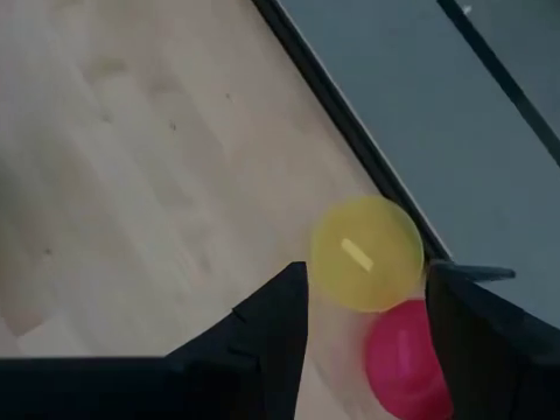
Prompt: How deep is the yellow bowl located at column 366, row 252 relative to the fingertips, in the gripper's pointing direction (inches)?
Response: Looks like 11.3in.

Prompt: Where's the pink-red bowl located at column 410, row 357 relative to the claw, left or right?
Response: right

Prompt: Figure out whether the yellow bowl located at column 366, row 252 lies left or right of the hand.
Response: Looks like right.

Prompt: by how far is the pink-red bowl located at column 410, row 357 above or below the gripper axis in the wrist cam image
Answer in inches.
Response: 9.2in down in the wrist view.

